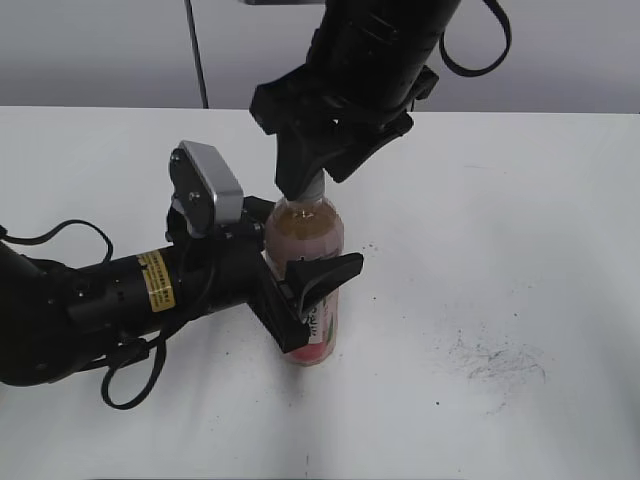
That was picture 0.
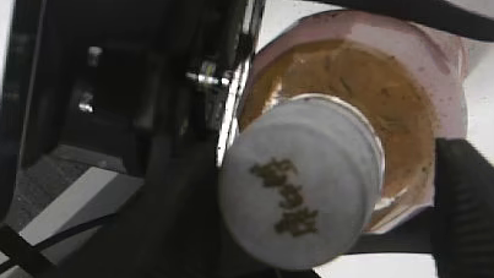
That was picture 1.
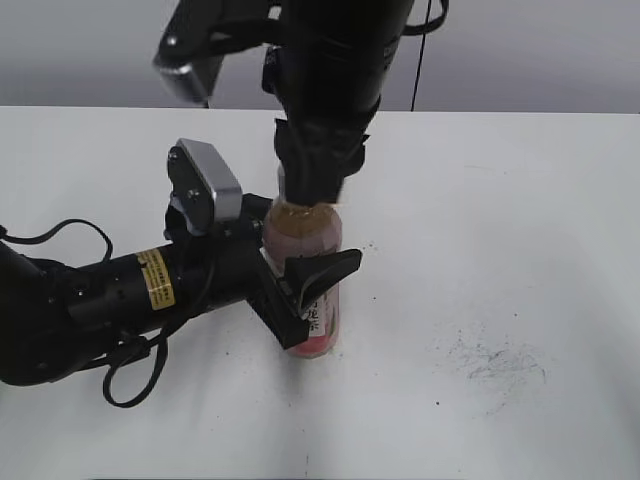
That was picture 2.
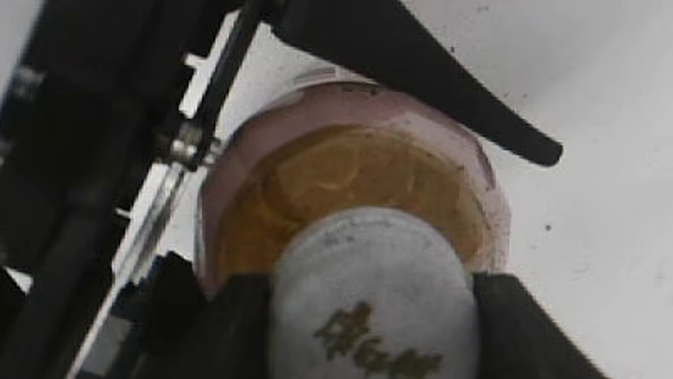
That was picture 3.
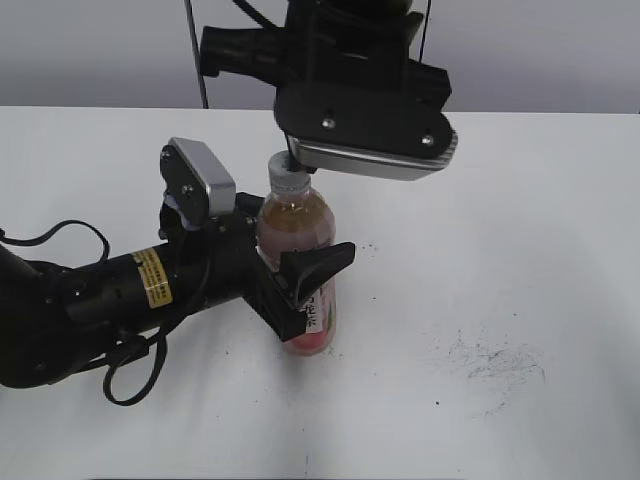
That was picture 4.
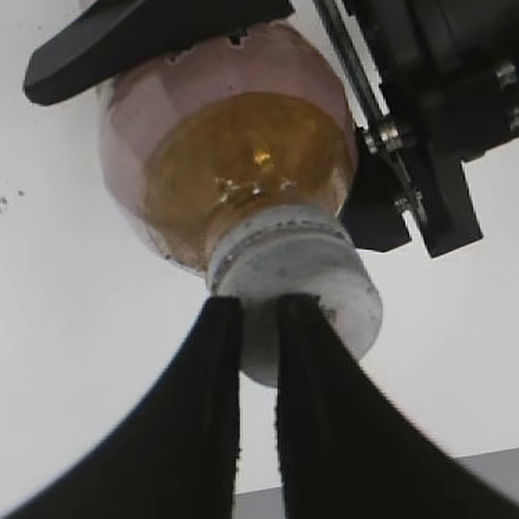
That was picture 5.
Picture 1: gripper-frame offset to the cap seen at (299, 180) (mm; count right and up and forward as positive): -6, 7, -7
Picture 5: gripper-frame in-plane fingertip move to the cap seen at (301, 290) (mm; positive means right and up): 6, 13
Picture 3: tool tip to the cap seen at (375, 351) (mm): 15
